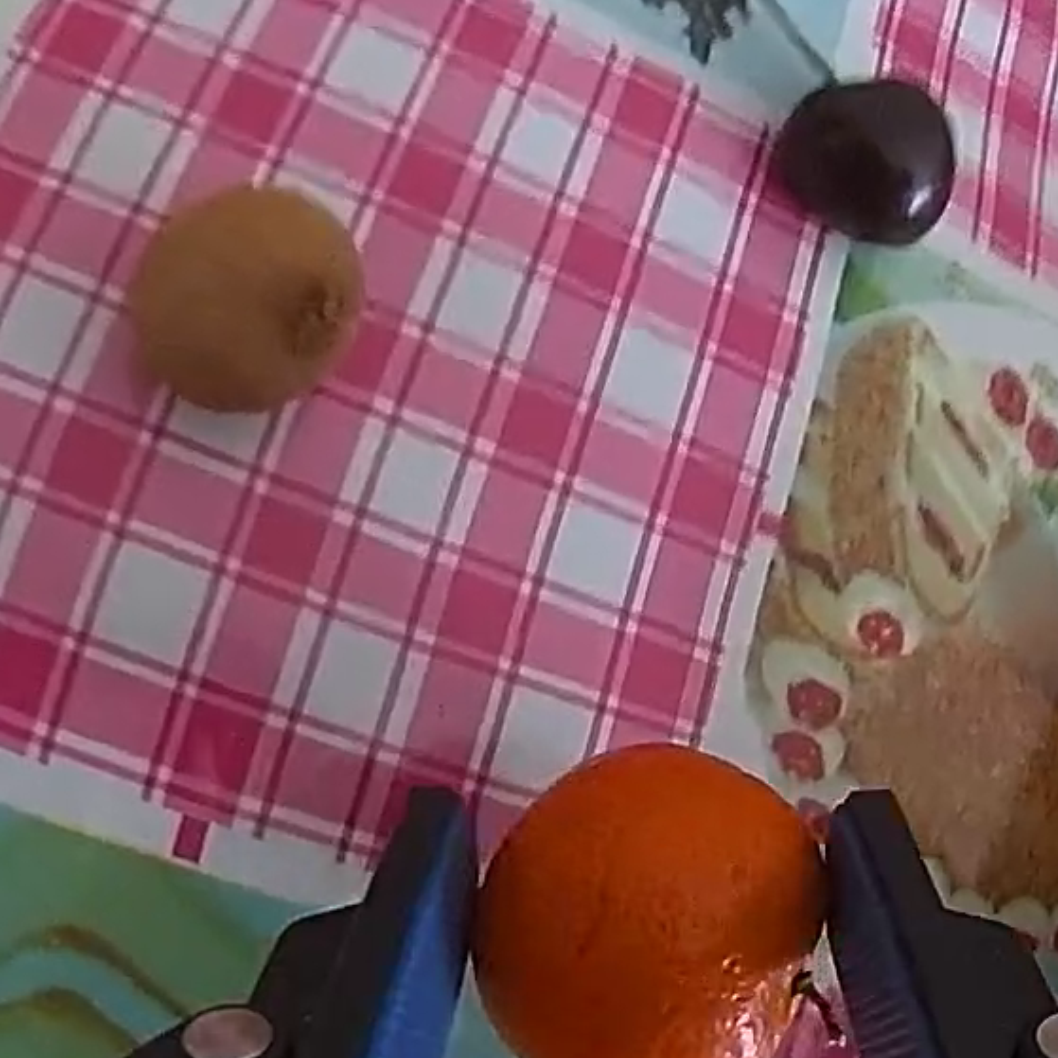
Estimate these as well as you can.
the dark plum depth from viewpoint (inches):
6.4
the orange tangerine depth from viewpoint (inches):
4.0
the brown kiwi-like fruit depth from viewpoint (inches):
4.6
